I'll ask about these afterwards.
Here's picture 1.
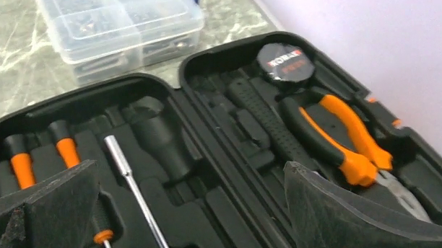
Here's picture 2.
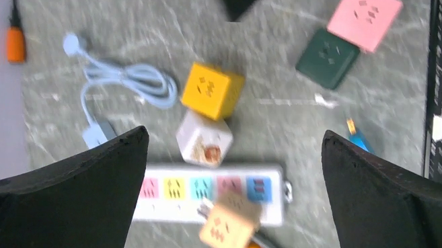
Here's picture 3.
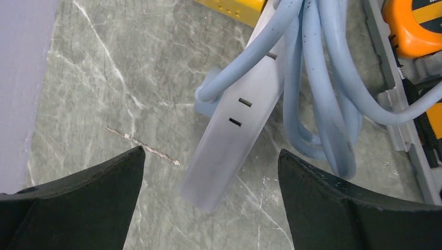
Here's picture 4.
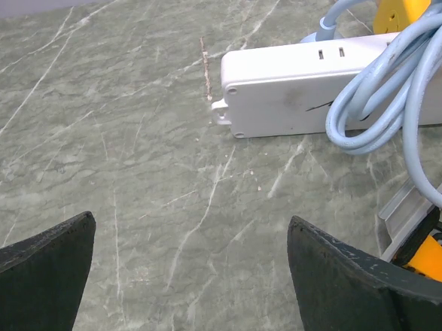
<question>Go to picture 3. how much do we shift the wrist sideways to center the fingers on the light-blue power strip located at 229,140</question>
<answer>Right 1.2cm.</answer>
